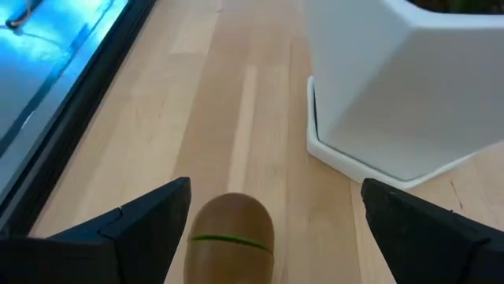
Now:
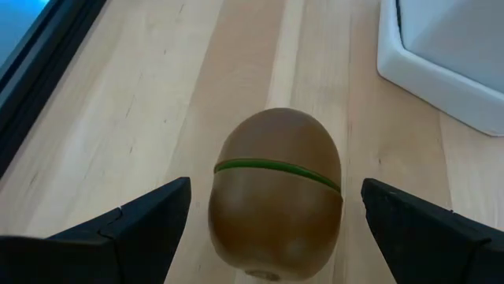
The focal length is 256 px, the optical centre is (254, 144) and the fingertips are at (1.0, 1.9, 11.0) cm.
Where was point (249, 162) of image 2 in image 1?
[210, 236]
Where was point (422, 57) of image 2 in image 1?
[330, 145]
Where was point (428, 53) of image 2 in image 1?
[333, 143]
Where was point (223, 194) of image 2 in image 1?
[194, 257]
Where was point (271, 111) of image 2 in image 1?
[226, 196]
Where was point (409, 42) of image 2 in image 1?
[322, 135]
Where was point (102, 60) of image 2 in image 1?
[104, 142]
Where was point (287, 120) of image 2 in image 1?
[236, 203]
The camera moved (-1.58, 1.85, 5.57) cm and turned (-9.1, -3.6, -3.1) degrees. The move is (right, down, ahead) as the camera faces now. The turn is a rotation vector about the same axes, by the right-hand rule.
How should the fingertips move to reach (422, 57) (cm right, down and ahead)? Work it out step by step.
Same point in image 1: (330, 145)
Lens distortion: small
With the camera's turn undone = (330, 145) rotated by (9.1, 3.6, 3.1) degrees = (350, 108)
Shift in x = 350 - 422 = -72 px
Pixels from centre = 350 - 254 = 96 px
Depth = (focal length · move right - pixels from centre · move ahead) / shift = (256 · (-1.58) - 96 · 5.57) / (-72) = (-404.48 - 534.72) / (-72) = -939.2 / (-72) = 13.0 cm
Right of the camera ≈ 8.7 cm
Down from the camera ≈ -4.5 cm
From the fingertips = (right, down, depth) - fingertips = (8.7, -4.5, 13.0) - (1.0, 1.9, 11.0) = (7.7, -6.4, 2.0) cm
Would closing now pinch that exact spot? no
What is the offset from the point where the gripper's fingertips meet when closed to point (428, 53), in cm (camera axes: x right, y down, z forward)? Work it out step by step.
Same point in image 1: (333, 143)
Lens distortion: small
With the camera's turn undone = (333, 143) rotated by (9.1, 3.6, 3.1) degrees = (353, 106)
Shift in x = 353 - 428 = -75 px
Pixels from centre = 353 - 254 = 99 px
Depth = (focal length · move right - pixels from centre · move ahead) / shift = (256 · (-1.58) - 99 · 5.57) / (-75) = (-404.48 - 551.43) / (-75) = -955.91 / (-75) = 12.7 cm
Right of the camera = (x - centre x) · depth / focal length = (428 - 254) · 12.7 / 256 = 8.6 cm
Down from the camera = (y - centre y) · depth / focal length = (53 - 144) · 12.7 / 256 = -4.5 cm
From the fingertips = (right, down, depth) - fingertips = (8.6, -4.5, 12.7) - (1.0, 1.9, 11.0) = (7.6, -6.4, 1.7) cm
Would closing now pinch that exact spot? no
